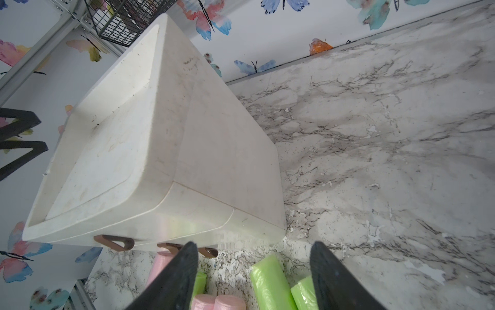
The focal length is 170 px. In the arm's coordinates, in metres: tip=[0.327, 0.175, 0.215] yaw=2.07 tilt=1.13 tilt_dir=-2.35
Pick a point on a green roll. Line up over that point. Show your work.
Green roll: pixel (270, 284)
Where the gripper would land: (325, 269)
Error right in the image ≈ -0.066 m
Error up in the image ≈ -0.017 m
Image right, in the arm's axes = (cos(yaw), sin(yaw)) = (cos(2.07), sin(2.07)) = (-0.479, 0.878)
Image up, in the arm's axes = (-sin(yaw), cos(yaw)) = (-0.878, -0.479)
Move = error right × image right + error up × image up = -0.066 × (-0.479, 0.878) + (-0.017) × (-0.878, -0.479) = (0.047, -0.050) m
Target = tip + move = (0.327, 0.175) + (0.047, -0.050) = (0.374, 0.125) m
Length of the move = √(0.047² + (-0.050)²) = 0.069 m
Lined up before the move (within 0.02 m)? 0.069 ≥ 0.02, so no
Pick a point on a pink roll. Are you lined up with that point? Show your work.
Pink roll: pixel (164, 257)
Where the gripper would land: (325, 269)
Error right in the image ≈ -0.315 m
Error up in the image ≈ 0.020 m
Image right, in the arm's axes = (cos(yaw), sin(yaw)) = (cos(2.07), sin(2.07)) = (-0.479, 0.878)
Image up, in the arm's axes = (-sin(yaw), cos(yaw)) = (-0.878, -0.479)
Move = error right × image right + error up × image up = -0.315 × (-0.479, 0.878) + 0.020 × (-0.878, -0.479) = (0.133, -0.286) m
Target = tip + move = (0.327, 0.175) + (0.133, -0.286) = (0.460, -0.111) m
Length of the move = √(0.133² + (-0.286)²) = 0.315 m
Lined up (within 0.02 m)? 0.315 ≥ 0.02, so no
